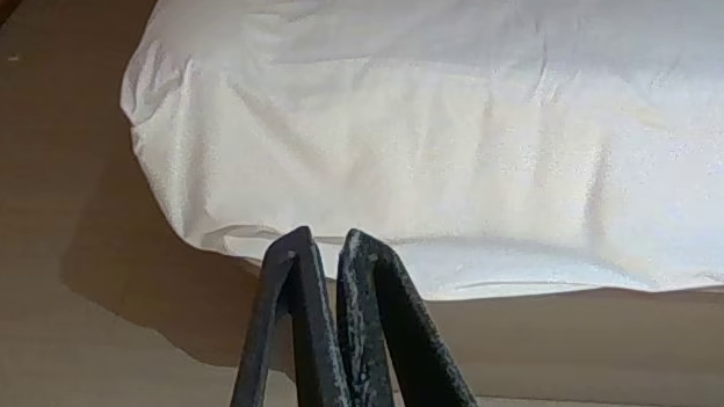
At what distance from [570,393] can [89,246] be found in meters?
0.830

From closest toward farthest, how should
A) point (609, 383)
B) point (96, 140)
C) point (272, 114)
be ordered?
point (272, 114) < point (609, 383) < point (96, 140)

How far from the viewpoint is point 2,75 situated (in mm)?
1734

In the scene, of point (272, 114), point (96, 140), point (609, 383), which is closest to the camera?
point (272, 114)

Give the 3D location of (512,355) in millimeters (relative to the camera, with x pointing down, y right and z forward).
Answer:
(210, 203, 1045)

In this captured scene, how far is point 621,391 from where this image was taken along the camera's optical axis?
1.096 m

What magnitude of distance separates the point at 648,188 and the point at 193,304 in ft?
2.337

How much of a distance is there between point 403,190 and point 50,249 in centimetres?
75.8

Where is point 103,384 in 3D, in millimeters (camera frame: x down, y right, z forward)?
(267, -384, 1063)

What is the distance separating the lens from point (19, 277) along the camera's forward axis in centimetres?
122.2

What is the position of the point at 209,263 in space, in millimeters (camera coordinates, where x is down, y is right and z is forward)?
(104, -264, 1273)

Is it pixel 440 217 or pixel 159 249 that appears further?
pixel 159 249

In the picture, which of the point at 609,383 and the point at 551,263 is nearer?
the point at 551,263

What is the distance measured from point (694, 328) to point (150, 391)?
75.0 cm

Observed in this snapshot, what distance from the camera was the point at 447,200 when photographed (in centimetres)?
82.5

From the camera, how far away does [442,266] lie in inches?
33.38

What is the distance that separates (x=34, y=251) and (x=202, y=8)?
691mm

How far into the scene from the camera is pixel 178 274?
1256 mm

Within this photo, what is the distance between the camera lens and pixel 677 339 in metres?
1.024

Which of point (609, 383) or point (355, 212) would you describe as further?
point (609, 383)

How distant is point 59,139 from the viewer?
154.2 centimetres

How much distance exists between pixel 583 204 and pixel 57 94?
1282 mm

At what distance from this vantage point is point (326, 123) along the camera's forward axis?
0.780 metres
